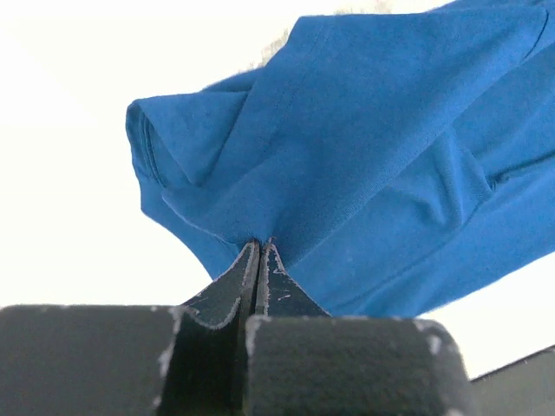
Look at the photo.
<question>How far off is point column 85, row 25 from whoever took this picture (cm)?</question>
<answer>20.0</answer>
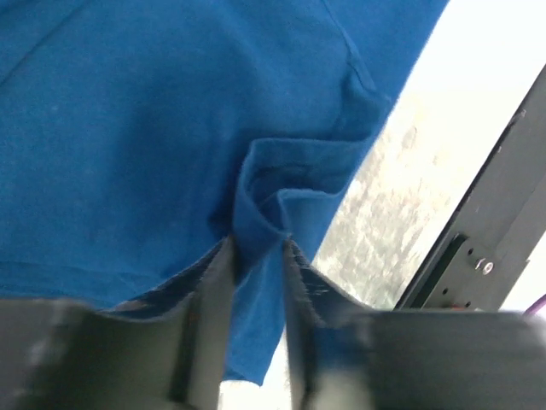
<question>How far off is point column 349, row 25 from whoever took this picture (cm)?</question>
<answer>18.5</answer>
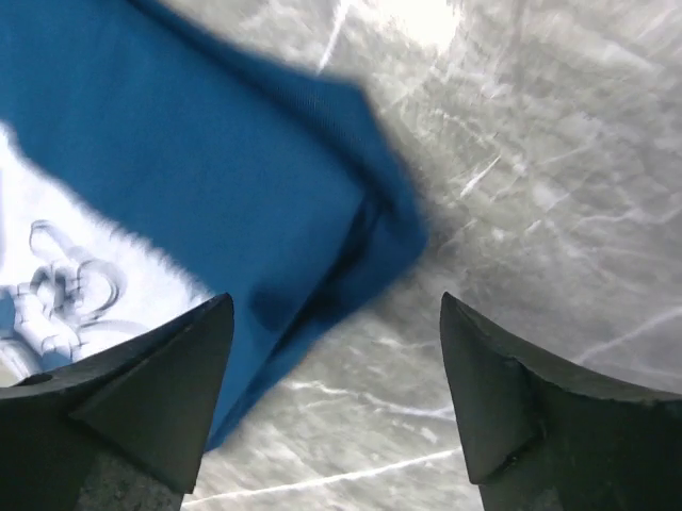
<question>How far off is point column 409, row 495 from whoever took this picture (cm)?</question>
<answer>20.8</answer>
